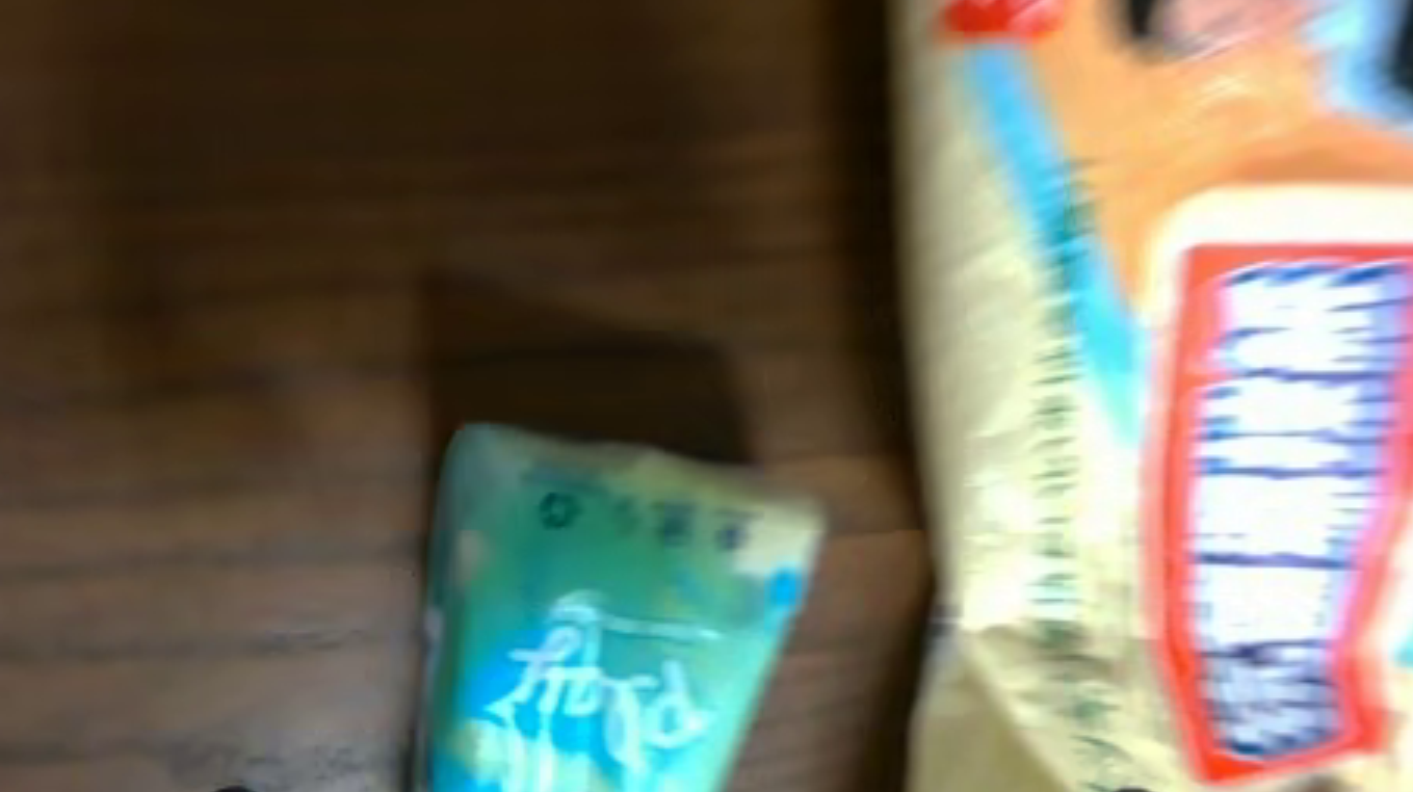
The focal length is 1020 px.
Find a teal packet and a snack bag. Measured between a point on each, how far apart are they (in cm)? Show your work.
Teal packet: pixel (619, 553), depth: about 12.9 cm
Snack bag: pixel (1236, 120), depth: about 13.4 cm
Difference across the image: about 10.0 cm
Depth difference = 13.4 - 12.9 = 0.5 cm
Distance = sqrt(difference across the image^2 + depth difference^2) = sqrt(10.0^2 + 0.5^2) = 10.0 cm
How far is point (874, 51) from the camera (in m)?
0.162
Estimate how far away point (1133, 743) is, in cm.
14.2
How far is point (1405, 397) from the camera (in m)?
0.147
